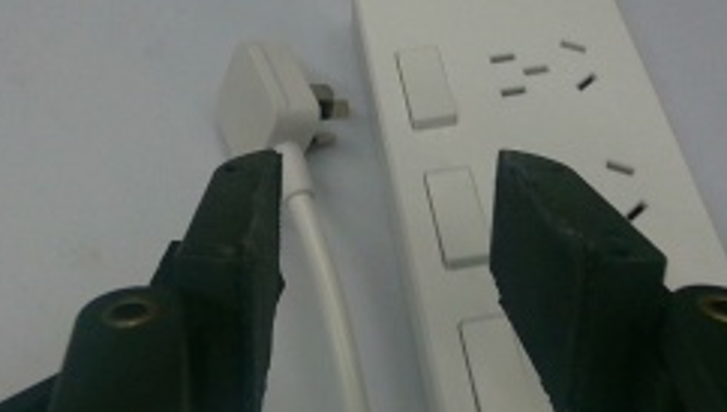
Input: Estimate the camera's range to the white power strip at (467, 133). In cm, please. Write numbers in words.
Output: Nineteen centimetres
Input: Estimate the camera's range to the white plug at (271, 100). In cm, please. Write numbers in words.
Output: Nineteen centimetres
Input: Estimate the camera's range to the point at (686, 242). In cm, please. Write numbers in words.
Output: Eighteen centimetres
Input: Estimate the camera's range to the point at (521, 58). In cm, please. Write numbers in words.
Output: Twenty-one centimetres
